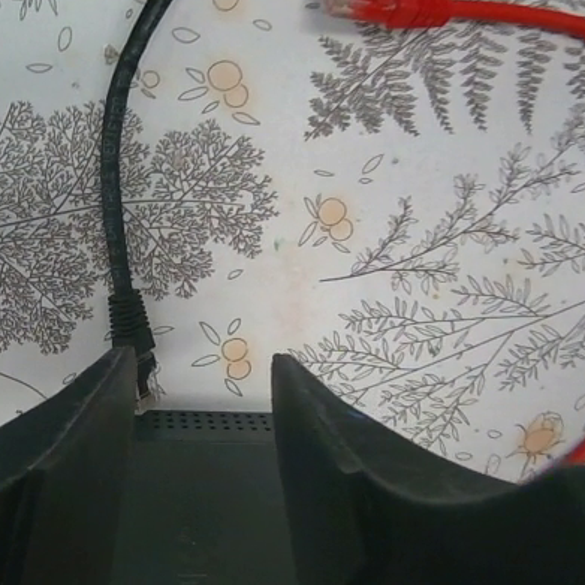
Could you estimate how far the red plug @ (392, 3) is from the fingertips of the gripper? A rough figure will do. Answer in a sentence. The distance separating the red plug @ (392, 3) from the fingertips is 5 inches.
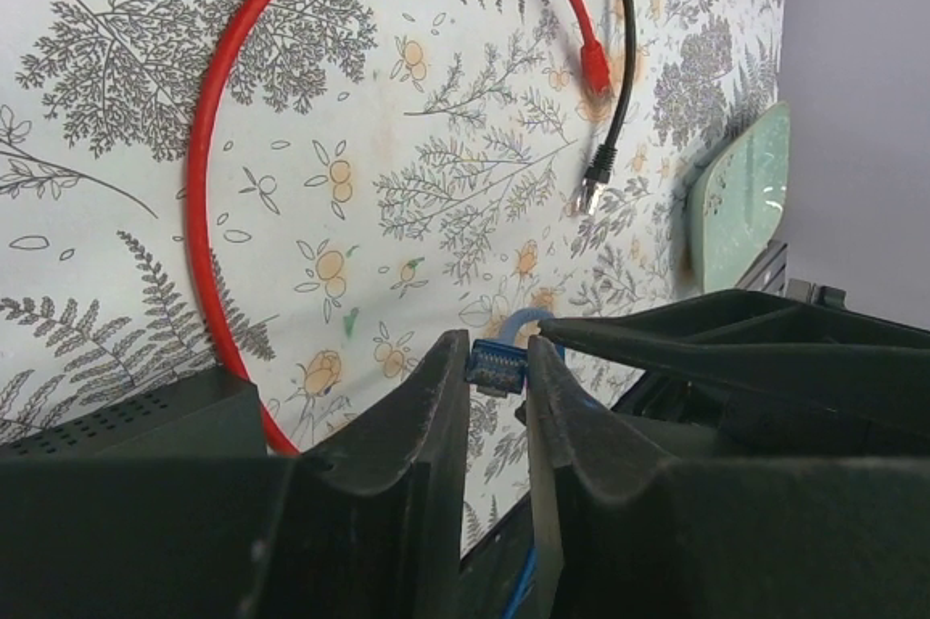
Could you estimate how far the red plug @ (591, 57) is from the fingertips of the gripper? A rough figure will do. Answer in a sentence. The distance separating the red plug @ (591, 57) from the fingertips is 10 inches.
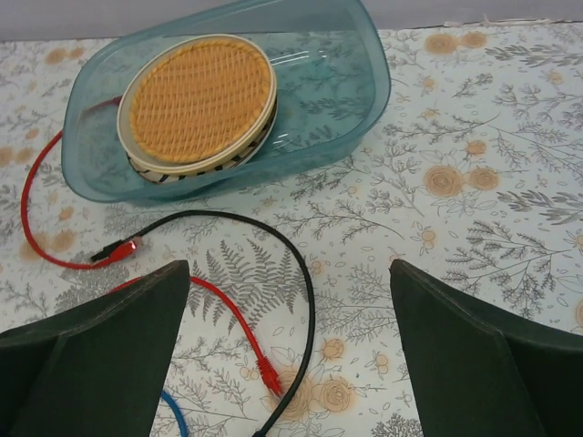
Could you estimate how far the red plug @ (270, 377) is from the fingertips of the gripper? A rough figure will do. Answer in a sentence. The distance separating the red plug @ (270, 377) from the fingertips is 8 inches.
